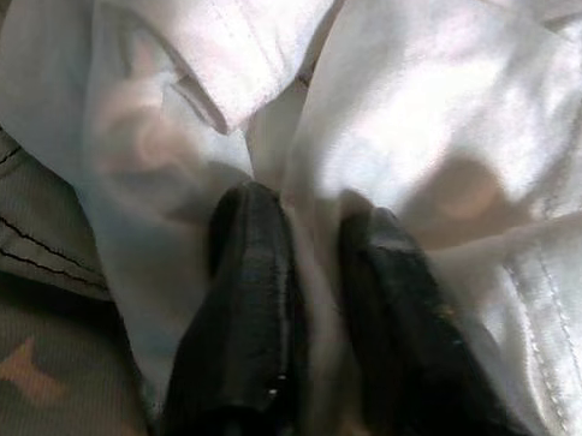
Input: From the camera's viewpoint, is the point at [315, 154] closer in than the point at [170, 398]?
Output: No
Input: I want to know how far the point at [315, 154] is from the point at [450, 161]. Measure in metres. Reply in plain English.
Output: I'd say 0.030 metres.
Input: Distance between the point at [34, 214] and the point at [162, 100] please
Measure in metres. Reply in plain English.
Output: Best guess: 0.035 metres.
